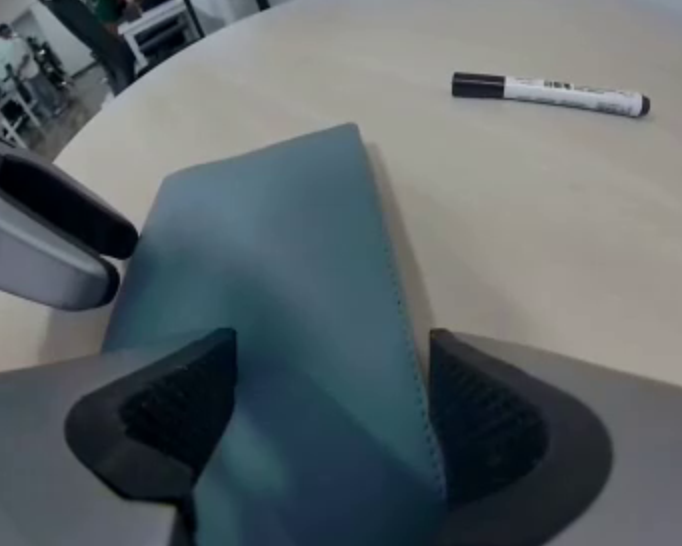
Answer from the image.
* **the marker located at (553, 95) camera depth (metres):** 0.167
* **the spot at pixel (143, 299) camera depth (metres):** 0.129
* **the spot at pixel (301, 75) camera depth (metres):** 0.278
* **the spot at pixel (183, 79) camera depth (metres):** 0.374
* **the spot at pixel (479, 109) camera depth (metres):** 0.190
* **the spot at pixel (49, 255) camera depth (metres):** 0.091
